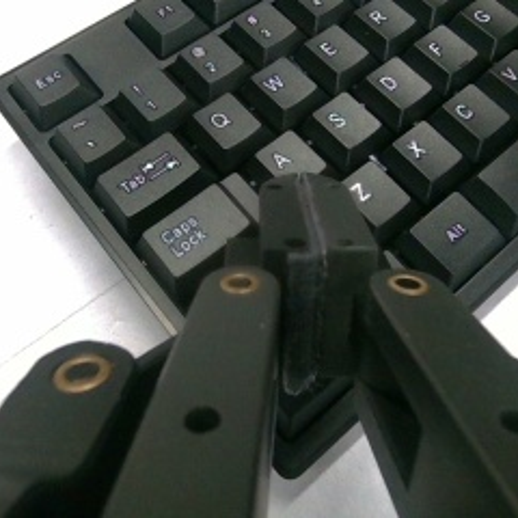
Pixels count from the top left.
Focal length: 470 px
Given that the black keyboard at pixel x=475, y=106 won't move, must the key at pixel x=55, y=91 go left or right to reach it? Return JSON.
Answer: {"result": "right"}
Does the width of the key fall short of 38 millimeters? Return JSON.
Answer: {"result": true}
